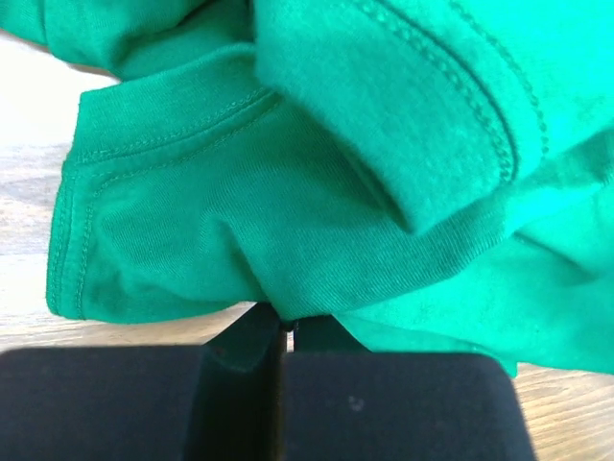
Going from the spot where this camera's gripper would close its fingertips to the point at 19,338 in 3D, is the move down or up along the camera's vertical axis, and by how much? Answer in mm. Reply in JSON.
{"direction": "down", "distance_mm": 21}

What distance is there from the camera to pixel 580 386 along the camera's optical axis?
0.914 ft

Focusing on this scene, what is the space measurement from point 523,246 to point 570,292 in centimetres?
5.5

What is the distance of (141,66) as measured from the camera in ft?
0.407

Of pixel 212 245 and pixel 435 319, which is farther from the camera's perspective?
pixel 435 319

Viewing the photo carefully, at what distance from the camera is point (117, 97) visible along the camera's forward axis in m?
0.115

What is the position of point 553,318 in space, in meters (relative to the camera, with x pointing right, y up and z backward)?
(0.147, -0.050, -0.224)

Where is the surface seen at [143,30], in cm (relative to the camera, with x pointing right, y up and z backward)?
(-5.3, 6.6, -11.9)

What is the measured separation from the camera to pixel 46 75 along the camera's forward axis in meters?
0.130

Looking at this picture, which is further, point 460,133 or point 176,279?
point 176,279

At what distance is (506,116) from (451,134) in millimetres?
11

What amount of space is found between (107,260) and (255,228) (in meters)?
0.057

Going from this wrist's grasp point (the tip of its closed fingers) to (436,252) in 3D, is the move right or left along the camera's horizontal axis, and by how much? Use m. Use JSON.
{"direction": "right", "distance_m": 0.038}

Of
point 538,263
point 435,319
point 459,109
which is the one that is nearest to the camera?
point 459,109

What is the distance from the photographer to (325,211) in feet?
0.323

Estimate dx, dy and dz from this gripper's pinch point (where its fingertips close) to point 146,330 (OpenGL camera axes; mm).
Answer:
(-63, -22, -10)

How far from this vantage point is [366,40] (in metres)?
0.070

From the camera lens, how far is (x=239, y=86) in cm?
10.8

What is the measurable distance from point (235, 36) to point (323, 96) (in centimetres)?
6.1

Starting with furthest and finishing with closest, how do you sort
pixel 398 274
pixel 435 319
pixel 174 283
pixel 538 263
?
pixel 538 263, pixel 435 319, pixel 174 283, pixel 398 274

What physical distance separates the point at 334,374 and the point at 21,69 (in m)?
0.155

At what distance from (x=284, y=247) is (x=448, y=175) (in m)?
0.045

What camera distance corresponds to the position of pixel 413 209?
8.3 centimetres

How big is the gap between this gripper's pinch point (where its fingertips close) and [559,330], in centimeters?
18.3

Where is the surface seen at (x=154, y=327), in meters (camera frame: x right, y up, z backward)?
(-0.066, -0.040, -0.160)

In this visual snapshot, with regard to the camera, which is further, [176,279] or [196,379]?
[176,279]

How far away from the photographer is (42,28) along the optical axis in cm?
11.7
